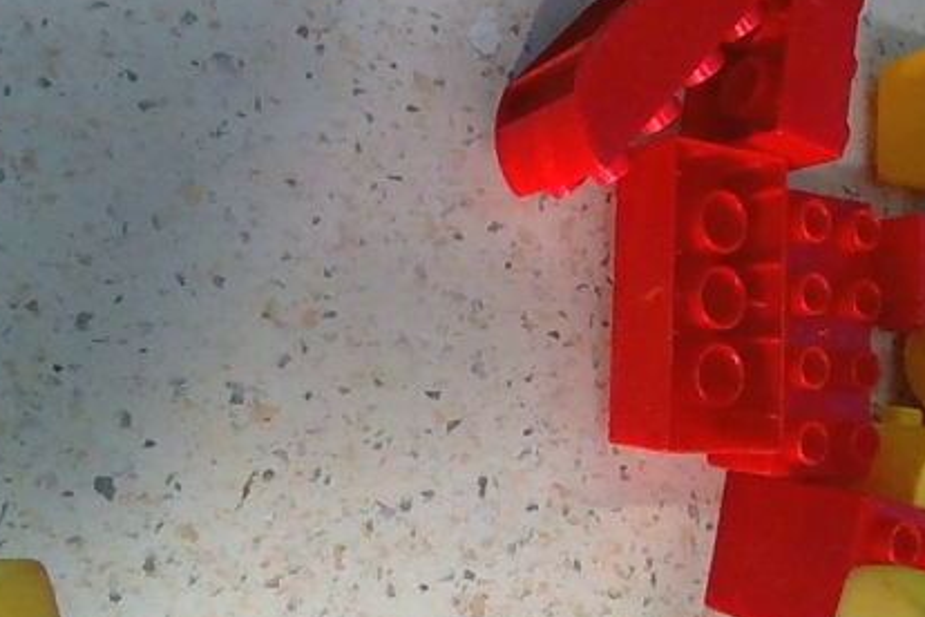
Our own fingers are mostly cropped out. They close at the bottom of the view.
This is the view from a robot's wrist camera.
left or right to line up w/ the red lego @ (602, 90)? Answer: Right
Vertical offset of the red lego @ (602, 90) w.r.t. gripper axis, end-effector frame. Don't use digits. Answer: Thirty-three millimetres up
